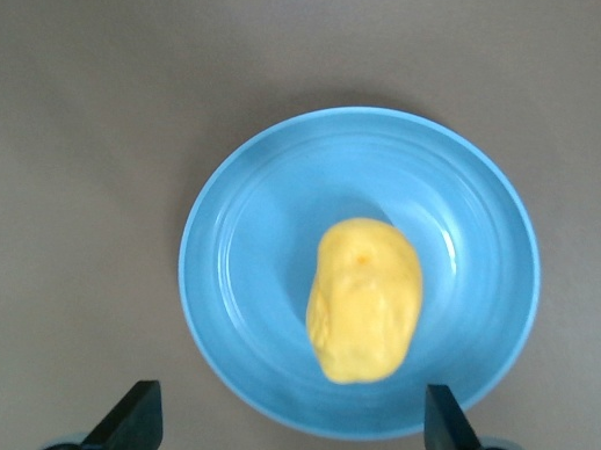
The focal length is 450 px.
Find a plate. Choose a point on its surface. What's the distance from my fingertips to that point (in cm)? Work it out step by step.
Where the fingertips would meet: at (296, 393), depth: about 16.4 cm
Plate: at (319, 169), depth: about 24.8 cm
Forward = object depth - fingertip depth = 24.8 - 16.4 = 8.4 cm
Right of the fingertips: about 0.7 cm
Down from the fingertips: about -9.3 cm
Total distance = sqrt(forward^2 + right^2 + down^2) = sqrt(8.4^2 + 0.7^2 + (-9.3)^2) = 12.6 cm
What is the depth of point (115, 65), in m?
0.25
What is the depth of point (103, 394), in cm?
31.0
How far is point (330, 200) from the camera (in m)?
0.25
